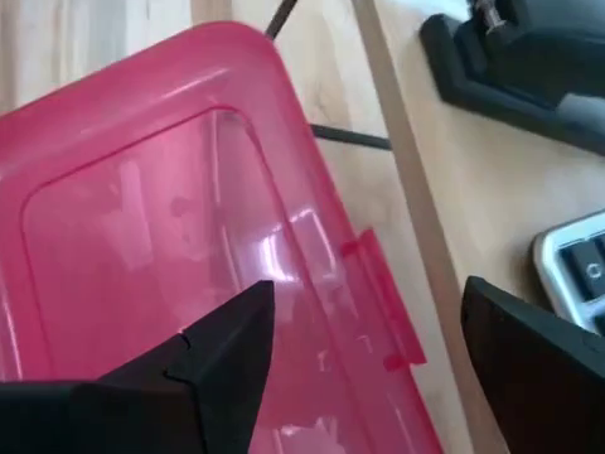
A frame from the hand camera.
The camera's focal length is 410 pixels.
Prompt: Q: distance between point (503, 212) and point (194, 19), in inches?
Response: 11.4in.

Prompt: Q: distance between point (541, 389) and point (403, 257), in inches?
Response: 10.9in.

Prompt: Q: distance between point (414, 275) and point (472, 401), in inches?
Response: 8.9in.

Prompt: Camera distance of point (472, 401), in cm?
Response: 11.9cm.

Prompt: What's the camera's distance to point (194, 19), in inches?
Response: 13.1in.

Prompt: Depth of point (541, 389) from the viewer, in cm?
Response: 7.1cm.

